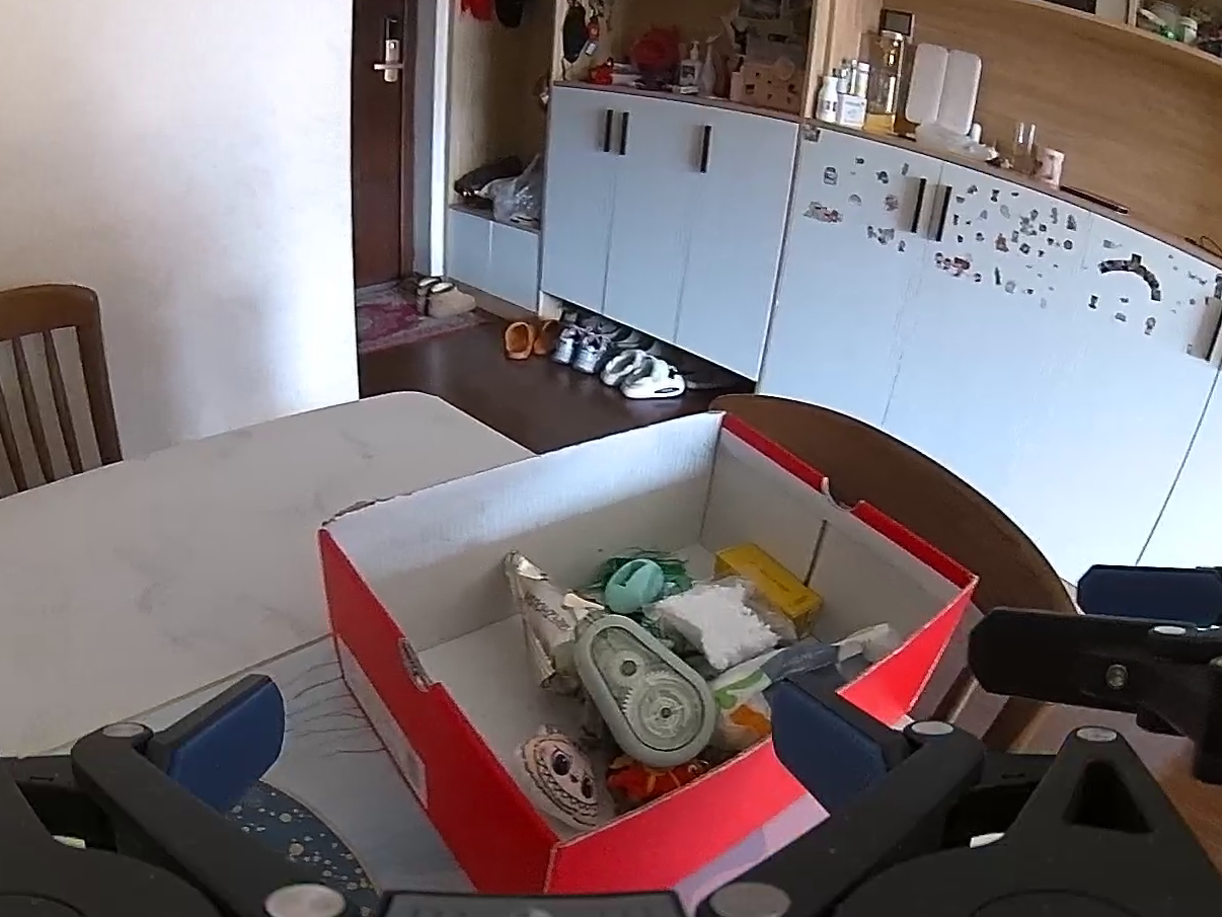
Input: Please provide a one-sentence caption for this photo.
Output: An open red box with a white interior holds assorted small items in a home, with black and blue gripper jaws in the foreground.
Input: Before I do anything, I need to know how wide the pale green gear-shaped case near (642, 692) is. (Unit: centimeters) A rough figure will do. Return JSON.
Output: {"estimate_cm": 5}
Input: Which one is deeper in the image, the blue patterned mat near (305, 839) or the yellow box near (769, 581)? Return JSON.
Output: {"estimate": "yellow box"}
Input: What depth does the camera see the white table near (31, 576) at in centimeters? A rough figure will do. Return JSON.
Output: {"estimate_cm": 46}
Input: How far back from the lens is the foil snack bag near (538, 611) in centimeters? A rough figure will do. Return JSON.
Output: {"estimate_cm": 41}
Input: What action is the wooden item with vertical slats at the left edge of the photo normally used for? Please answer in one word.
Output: Sitting
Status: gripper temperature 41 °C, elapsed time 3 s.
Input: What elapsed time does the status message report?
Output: The status message reports an elapsed time of 3 s.
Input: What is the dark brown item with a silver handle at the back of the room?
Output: It is a door.
